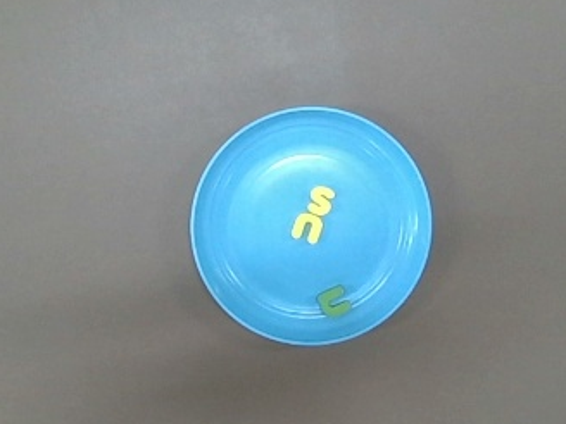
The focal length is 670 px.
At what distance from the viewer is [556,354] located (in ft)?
1.955

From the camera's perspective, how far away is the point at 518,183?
1.897 feet

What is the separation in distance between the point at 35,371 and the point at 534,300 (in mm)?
440

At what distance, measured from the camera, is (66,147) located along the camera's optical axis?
555 millimetres

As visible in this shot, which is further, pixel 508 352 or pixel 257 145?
pixel 508 352

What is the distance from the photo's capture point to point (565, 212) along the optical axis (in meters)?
0.583

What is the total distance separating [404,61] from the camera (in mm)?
562

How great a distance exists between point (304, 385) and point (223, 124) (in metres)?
0.237

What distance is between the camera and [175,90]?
0.555 meters

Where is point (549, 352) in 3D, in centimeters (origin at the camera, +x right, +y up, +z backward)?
(23.5, -12.5, -59.5)

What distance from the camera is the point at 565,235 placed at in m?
0.585

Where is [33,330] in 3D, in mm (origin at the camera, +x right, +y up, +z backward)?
(-216, -103, -570)

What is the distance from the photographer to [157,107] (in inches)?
21.88

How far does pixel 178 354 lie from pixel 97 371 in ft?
0.239

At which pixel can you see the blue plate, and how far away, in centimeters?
(251, 178), 55.9 centimeters

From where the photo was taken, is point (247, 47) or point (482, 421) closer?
point (247, 47)

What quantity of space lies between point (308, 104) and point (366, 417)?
11.02 inches

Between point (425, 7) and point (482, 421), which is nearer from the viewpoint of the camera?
point (425, 7)
